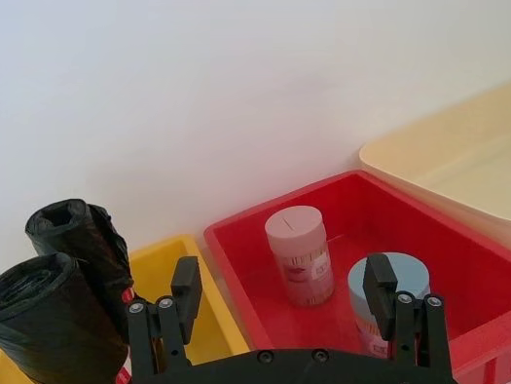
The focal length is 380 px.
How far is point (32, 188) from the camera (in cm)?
32.2
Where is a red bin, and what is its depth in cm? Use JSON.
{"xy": [506, 332], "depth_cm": 20.8}
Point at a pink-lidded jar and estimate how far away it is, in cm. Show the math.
Position in the image: (299, 255)
Opposite edges: (289, 208), (314, 305)
Span in pixels = √((314 - 289)² + (305 - 208)²) = 100 px
True span ≈ 9.1 cm
Depth = focal length × true span / span in pixels = 380 × 9.1 / 100 = 34.6 cm
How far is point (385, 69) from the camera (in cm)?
44.9
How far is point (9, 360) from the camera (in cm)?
29.7
